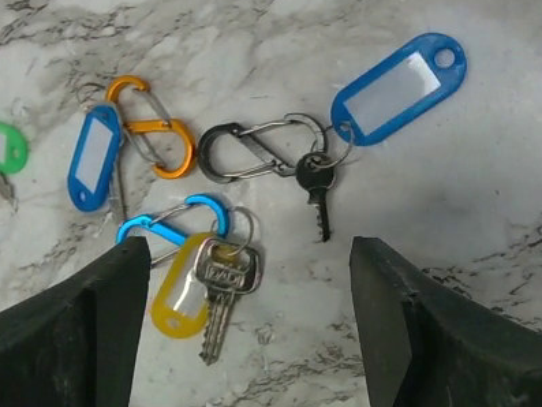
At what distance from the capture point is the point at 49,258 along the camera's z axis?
0.813ft

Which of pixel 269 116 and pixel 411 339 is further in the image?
pixel 269 116

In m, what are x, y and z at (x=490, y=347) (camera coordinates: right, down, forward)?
(0.030, 0.020, 0.073)

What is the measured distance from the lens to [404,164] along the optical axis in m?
0.18

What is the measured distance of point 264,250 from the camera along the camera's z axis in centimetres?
20.5

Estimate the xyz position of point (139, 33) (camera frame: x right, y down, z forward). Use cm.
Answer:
(-5.4, -7.0, 21.9)

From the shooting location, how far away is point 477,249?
176 mm

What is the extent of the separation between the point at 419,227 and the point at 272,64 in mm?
79

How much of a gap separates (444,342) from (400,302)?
0.02m

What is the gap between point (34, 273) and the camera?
0.25 metres

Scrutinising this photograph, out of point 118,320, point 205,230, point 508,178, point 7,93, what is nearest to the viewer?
point 118,320

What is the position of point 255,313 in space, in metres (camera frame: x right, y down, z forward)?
(-0.006, 0.042, 0.209)

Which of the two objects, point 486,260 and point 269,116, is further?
point 269,116

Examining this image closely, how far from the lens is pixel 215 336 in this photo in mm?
216

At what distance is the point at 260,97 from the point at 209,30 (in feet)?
0.11

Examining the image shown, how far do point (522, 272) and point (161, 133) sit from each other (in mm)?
143

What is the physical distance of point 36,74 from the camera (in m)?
0.24

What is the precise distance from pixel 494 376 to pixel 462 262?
12.6cm

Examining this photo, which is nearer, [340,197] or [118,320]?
[118,320]

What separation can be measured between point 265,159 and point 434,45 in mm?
72

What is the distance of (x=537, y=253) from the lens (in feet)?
0.56

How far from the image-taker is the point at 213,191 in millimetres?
212

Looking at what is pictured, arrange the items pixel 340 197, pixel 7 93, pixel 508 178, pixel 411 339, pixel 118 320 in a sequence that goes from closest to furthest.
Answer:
pixel 411 339
pixel 118 320
pixel 508 178
pixel 340 197
pixel 7 93
